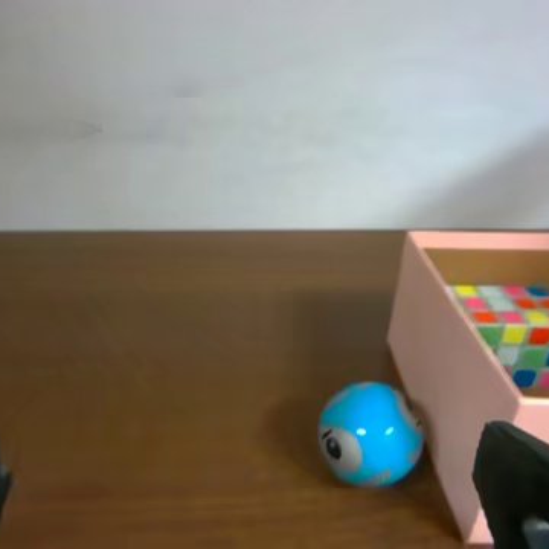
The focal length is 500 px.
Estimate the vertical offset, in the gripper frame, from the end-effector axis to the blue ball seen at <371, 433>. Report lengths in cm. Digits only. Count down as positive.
12.2
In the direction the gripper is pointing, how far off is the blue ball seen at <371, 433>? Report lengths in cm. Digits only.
13.2
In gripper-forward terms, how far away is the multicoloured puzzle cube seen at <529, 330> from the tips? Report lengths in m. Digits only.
0.224
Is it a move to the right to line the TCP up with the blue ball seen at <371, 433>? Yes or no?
Yes
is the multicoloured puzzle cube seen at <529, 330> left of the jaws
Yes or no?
No
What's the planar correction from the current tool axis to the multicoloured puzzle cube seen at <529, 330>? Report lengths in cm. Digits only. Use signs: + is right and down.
(20.1, 11.4)
